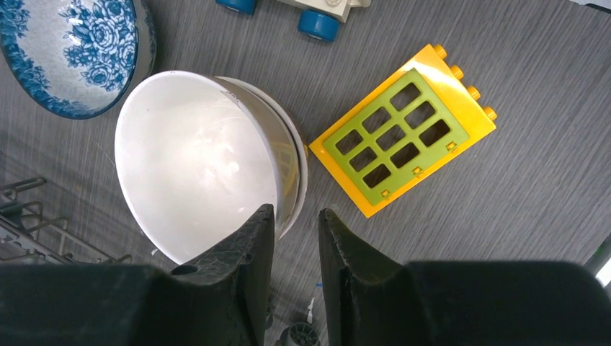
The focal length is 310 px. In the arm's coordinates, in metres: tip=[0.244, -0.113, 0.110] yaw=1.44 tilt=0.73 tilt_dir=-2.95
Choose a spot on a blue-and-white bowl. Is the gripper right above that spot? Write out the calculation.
Blue-and-white bowl: at (79, 46)
Where the gripper would land: (331, 176)
Gap right in the picture: about -0.206 m
Gap up in the picture: about 0.103 m
Picture right, in the arm's axes = (cos(yaw), sin(yaw)) = (cos(1.44), sin(1.44)) = (0.130, 0.991)
Picture up, in the arm's axes = (-sin(yaw), cos(yaw)) = (-0.991, 0.130)
Move = gap right * picture right + gap up * picture up = -0.206 * (0.130, 0.991) + 0.103 * (-0.991, 0.130) = (-0.129, -0.191) m
Goal = tip + move = (0.244, -0.113) + (-0.129, -0.191) = (0.115, -0.304) m
Length of the move = sqrt((-0.129)^2 + (-0.191)^2) = 0.230 m
Lined up (within 0.02 m)? 0.230 >= 0.02, so no
